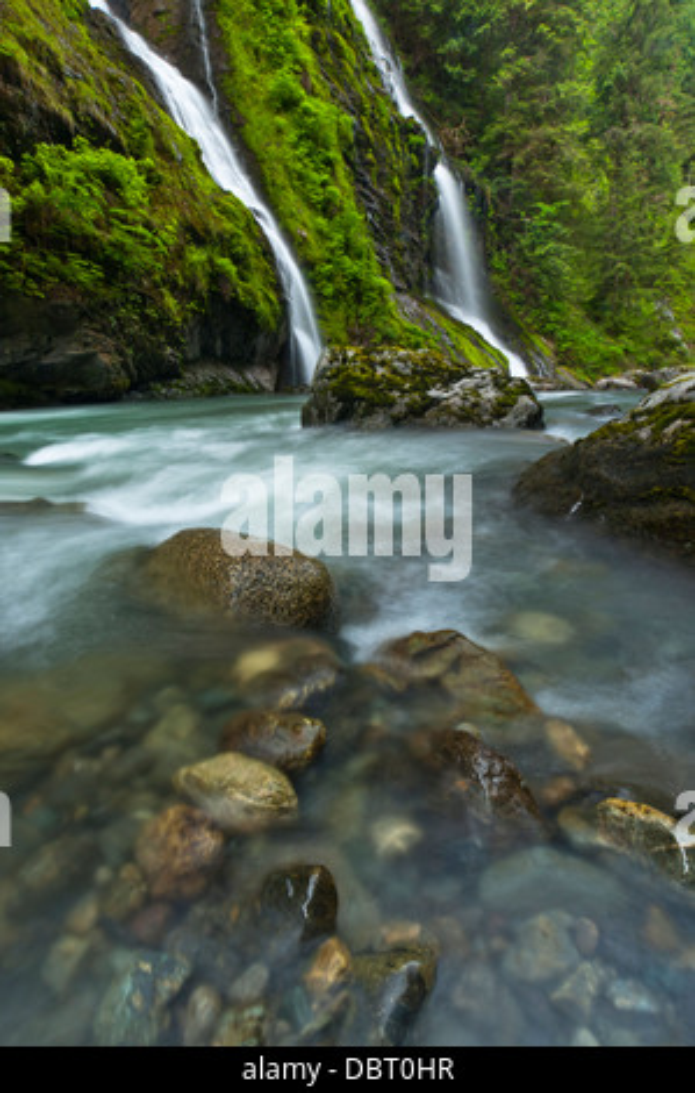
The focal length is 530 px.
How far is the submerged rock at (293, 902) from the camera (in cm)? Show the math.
Opposite edges: (258, 902), (338, 902)
Real span ~ 21.3 cm
Apparent span = 338 - 258 = 80 px
Depth = focal length * real span / apparent span = 530 * 21.3 / 80 = 141.1 cm
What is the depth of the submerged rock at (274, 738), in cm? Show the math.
Opposite edges: (231, 719), (320, 752)
Real span ~ 35.0 cm
Apparent span = sqrt((320 - 231)**2 + (752 - 719)**2) = 95 px
Depth = focal length * real span / apparent span = 530 * 35.0 / 95 = 195.3 cm
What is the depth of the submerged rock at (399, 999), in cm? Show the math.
Opposite edges: (396, 944), (396, 1045)
Real span ~ 23.7 cm
Apparent span = 1045 - 944 = 101 px
Depth = focal length * real span / apparent span = 530 * 23.7 / 101 = 124.4 cm
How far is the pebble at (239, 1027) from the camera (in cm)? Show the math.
Opposite edges: (215, 1029), (266, 1029)
Real span ~ 11.6 cm
Apparent span = 266 - 215 = 51 px
Depth = focal length * real span / apparent span = 530 * 11.6 / 51 = 120.5 cm
